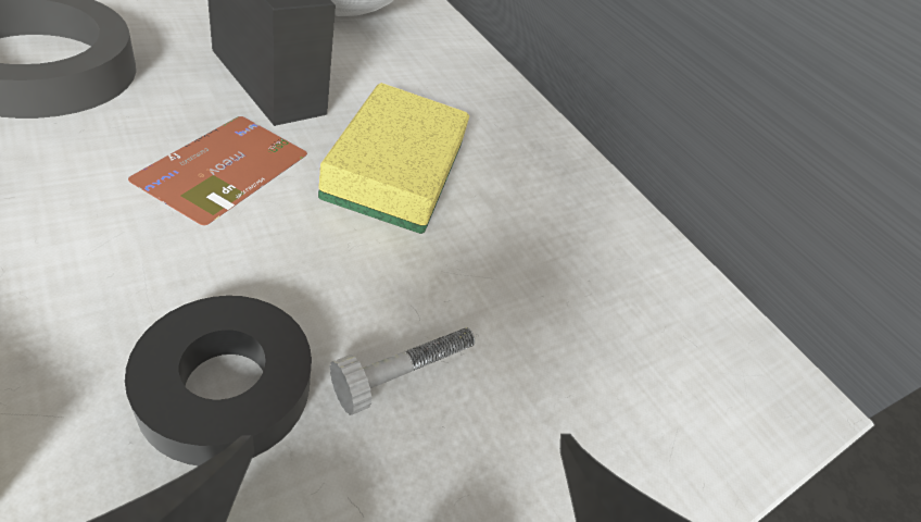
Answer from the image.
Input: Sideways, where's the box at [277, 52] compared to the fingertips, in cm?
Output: 9.0 cm left
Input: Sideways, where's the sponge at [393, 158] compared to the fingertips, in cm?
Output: 2.3 cm left
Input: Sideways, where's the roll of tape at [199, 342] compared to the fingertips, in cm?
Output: 9.4 cm left
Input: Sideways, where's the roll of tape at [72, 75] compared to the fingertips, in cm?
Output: 20.0 cm left
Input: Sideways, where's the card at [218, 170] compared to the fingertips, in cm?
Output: 12.3 cm left
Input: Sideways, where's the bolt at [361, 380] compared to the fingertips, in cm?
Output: 2.7 cm left
